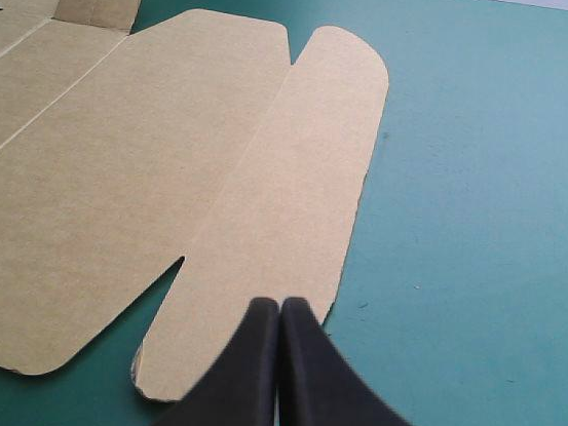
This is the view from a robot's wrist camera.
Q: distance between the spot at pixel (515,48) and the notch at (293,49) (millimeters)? 254 mm
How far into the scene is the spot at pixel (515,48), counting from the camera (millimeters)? 581 mm
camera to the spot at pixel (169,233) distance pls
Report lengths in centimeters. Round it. 35 cm
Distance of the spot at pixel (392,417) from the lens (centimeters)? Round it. 7 cm
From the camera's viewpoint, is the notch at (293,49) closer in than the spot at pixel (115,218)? nope
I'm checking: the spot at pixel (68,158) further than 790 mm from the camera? nope
